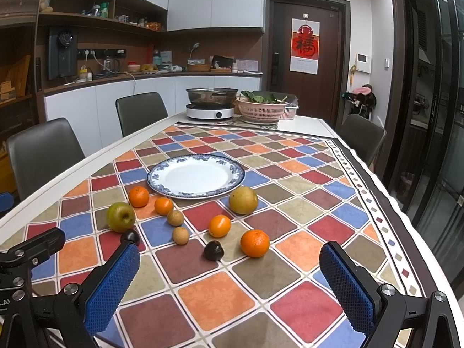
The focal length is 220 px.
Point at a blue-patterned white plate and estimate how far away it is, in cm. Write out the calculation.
Position in the image: (195, 175)
Edge pixels: (147, 178), (244, 175)
Size in the image = √((244 - 147)² + (178 - 175)²) = 97 px
True size ≈ 21.5 cm
Depth = focal length · true size / size in the image = 220 · 21.5 / 97 = 48.8 cm
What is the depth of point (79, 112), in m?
0.994
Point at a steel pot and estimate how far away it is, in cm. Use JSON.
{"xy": [201, 97], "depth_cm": 98.8}
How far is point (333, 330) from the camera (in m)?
0.177
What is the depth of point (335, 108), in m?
2.281
